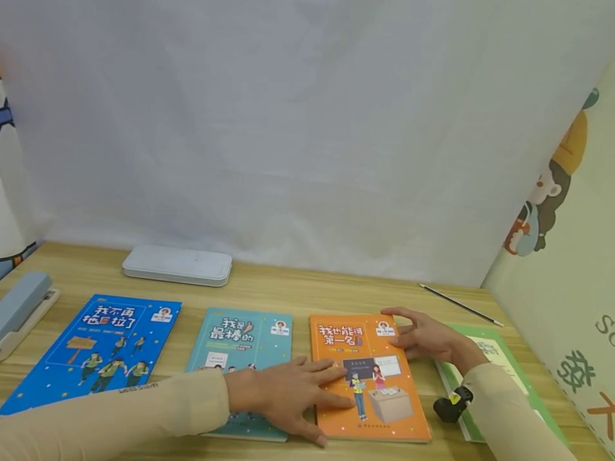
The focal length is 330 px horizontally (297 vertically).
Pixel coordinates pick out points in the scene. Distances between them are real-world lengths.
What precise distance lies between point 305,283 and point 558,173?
546mm

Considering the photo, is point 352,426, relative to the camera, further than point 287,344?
No

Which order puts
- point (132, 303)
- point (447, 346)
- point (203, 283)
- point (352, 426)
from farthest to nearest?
point (203, 283) → point (132, 303) → point (447, 346) → point (352, 426)

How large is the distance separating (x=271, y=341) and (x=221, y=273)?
0.191 meters

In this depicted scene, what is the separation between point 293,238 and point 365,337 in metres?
0.268

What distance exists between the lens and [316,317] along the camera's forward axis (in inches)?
24.34

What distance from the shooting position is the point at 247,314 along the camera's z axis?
587 mm

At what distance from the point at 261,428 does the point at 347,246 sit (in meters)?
0.424

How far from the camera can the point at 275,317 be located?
0.591m

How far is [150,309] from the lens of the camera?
55.6 cm

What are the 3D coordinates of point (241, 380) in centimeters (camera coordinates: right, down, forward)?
(-7.8, 19.5, 37.9)

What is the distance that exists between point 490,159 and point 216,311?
610 mm

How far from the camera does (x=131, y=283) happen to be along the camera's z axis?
0.621 meters

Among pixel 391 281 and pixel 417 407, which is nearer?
pixel 417 407

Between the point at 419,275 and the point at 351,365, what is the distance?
1.112 ft

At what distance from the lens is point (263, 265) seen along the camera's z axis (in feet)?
2.418

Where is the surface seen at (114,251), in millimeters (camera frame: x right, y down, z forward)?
(-408, 50, 673)

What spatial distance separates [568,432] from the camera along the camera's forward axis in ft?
1.692

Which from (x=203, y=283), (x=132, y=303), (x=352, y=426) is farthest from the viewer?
(x=203, y=283)

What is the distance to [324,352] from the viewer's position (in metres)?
0.548

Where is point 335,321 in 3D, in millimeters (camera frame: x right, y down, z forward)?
(51, 189, 609)

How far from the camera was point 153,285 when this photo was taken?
0.629 meters

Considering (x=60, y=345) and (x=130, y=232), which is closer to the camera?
(x=60, y=345)
